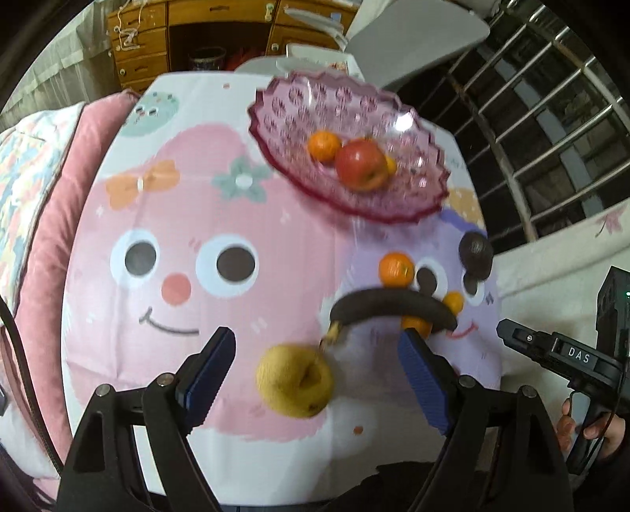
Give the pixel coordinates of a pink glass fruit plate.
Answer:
(284, 110)

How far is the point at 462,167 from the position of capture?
42.5 cm

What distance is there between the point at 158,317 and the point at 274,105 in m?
0.29

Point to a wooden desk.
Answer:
(189, 39)

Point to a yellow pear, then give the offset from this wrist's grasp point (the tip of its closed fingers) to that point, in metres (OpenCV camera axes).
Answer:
(293,380), offset (-0.016, 0.055, 0.047)

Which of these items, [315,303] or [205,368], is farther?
[315,303]

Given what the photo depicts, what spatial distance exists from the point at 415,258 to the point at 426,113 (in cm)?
72.1

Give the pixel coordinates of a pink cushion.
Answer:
(51,220)

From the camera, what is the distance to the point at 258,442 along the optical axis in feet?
0.66

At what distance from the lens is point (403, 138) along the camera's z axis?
328 mm

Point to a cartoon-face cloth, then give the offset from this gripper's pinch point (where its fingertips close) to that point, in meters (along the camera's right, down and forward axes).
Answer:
(177, 275), offset (-0.142, -0.026, 0.095)

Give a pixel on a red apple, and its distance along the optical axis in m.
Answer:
(362, 164), 0.259 m

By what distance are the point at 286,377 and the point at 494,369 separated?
1.226 feet

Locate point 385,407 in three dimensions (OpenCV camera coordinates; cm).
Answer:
(8.5, 16.7, 24.6)

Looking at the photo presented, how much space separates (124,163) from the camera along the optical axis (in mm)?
234

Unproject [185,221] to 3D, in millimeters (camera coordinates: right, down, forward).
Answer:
(-144, -51, 242)

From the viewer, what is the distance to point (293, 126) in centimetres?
29.3

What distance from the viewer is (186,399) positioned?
6.4 cm

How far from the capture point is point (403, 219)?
23.6cm

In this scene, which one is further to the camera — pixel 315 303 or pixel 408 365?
pixel 315 303

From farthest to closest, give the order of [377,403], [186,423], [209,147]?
[209,147] → [377,403] → [186,423]

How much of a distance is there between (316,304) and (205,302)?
0.385ft

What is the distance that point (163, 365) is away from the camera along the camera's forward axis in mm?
197
